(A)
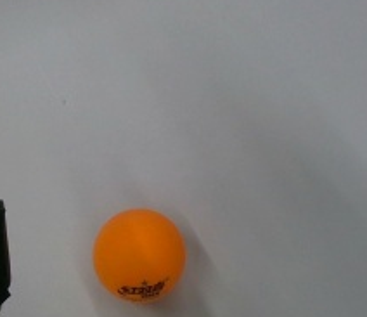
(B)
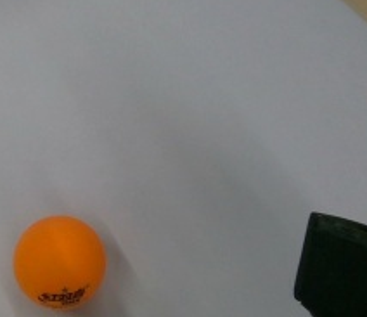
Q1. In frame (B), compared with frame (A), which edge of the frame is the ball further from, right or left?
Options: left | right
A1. right

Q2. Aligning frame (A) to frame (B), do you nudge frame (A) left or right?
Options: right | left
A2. left

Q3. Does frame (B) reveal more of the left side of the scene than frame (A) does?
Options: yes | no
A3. no

